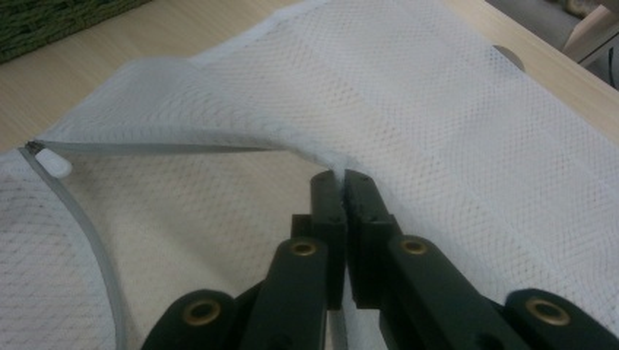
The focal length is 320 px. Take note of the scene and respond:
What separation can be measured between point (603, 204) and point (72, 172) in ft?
1.35

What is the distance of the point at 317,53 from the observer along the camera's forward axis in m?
0.28

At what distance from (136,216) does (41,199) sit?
0.177 feet

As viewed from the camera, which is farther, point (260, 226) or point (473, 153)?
point (473, 153)

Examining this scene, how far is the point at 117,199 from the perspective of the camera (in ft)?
0.67

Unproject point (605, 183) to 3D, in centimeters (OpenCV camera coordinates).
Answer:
(26.4, 0.7, 28.1)

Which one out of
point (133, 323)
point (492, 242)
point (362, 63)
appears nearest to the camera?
point (133, 323)

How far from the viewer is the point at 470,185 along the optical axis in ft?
0.83

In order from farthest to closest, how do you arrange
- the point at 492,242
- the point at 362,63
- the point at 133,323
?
the point at 362,63 > the point at 492,242 > the point at 133,323

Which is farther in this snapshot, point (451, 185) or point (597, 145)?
point (597, 145)

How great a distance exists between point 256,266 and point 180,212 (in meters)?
0.06

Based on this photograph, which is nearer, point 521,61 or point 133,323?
point 133,323

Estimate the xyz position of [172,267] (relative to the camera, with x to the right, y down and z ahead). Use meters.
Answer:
(-0.083, 0.057, 0.193)

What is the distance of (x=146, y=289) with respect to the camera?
0.613 ft

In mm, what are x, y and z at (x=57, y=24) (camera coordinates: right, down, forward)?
(-186, -112, 233)

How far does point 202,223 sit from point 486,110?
268mm

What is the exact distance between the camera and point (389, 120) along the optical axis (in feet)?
0.87

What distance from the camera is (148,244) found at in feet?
0.64

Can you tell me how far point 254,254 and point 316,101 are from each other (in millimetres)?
132

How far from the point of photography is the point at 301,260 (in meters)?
0.07

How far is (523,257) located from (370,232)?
218 mm

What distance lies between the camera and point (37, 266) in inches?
7.04

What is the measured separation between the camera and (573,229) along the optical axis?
9.91 inches
